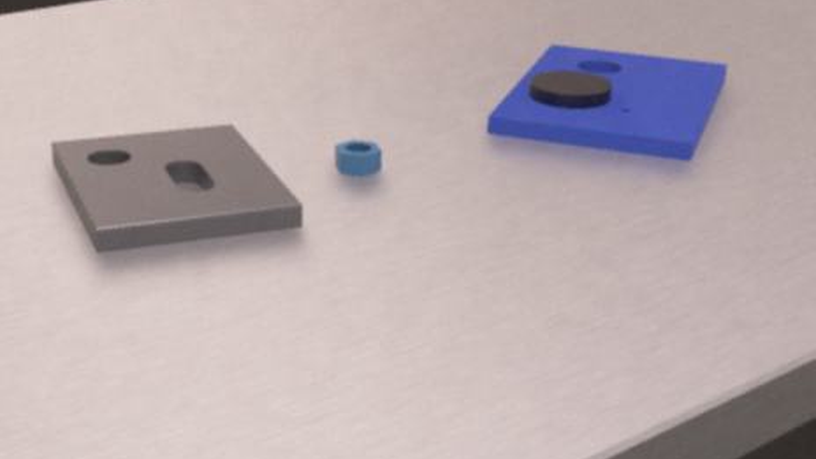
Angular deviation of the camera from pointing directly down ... 67°
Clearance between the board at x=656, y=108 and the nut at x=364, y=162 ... 3 inches
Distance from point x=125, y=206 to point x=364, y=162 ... 5 inches
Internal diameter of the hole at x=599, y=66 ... 1 inch
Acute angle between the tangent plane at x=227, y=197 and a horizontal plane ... 0°
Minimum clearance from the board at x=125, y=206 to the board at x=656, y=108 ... 5 inches
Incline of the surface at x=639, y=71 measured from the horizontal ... 0°
